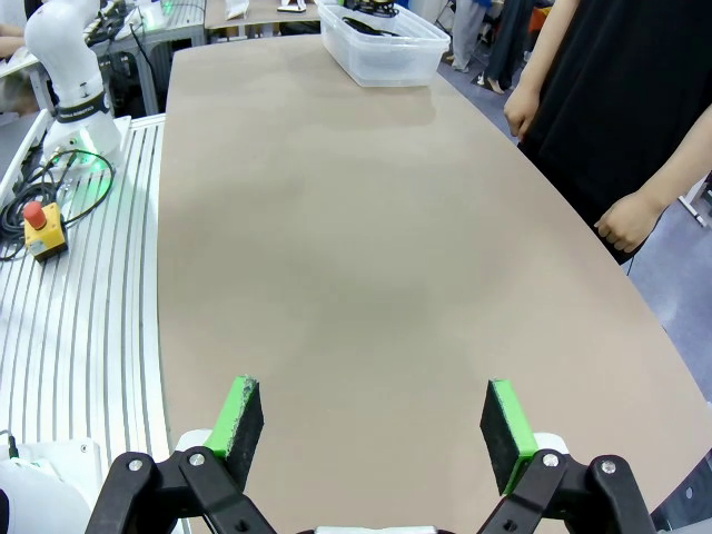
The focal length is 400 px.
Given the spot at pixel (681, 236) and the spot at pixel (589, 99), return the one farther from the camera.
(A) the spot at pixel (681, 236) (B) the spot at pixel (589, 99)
(A)

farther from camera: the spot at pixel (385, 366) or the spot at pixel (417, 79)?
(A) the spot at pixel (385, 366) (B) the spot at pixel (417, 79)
(B)

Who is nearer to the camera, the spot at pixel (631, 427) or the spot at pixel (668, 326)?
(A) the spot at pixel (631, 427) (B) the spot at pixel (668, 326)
(A)

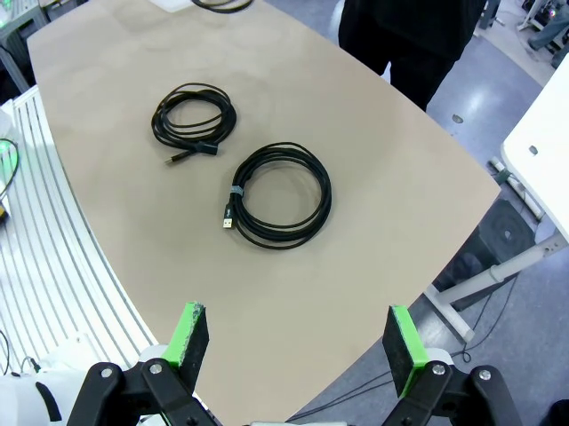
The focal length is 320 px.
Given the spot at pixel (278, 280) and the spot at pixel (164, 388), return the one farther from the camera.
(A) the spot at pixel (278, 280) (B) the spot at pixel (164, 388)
(A)

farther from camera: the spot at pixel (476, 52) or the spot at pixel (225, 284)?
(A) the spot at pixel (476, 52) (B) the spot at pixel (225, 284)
(A)

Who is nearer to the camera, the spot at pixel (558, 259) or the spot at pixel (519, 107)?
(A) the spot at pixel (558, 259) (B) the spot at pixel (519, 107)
(A)

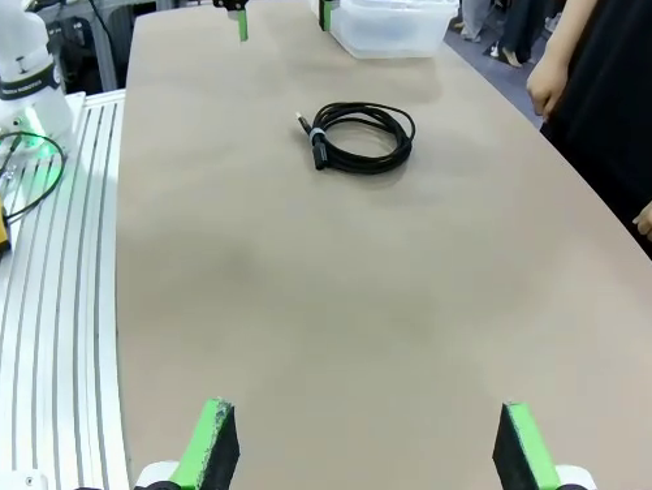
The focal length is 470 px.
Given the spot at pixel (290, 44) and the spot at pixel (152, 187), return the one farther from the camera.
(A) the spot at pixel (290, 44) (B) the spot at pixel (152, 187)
(A)

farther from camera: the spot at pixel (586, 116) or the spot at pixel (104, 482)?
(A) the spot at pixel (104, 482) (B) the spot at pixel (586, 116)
(B)

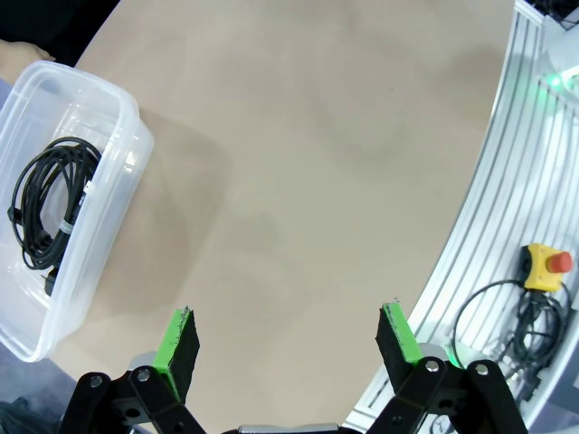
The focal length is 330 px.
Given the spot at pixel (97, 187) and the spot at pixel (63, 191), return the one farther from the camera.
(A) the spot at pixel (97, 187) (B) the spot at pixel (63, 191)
(B)

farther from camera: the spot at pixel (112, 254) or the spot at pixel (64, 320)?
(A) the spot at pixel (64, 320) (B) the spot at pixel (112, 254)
(B)

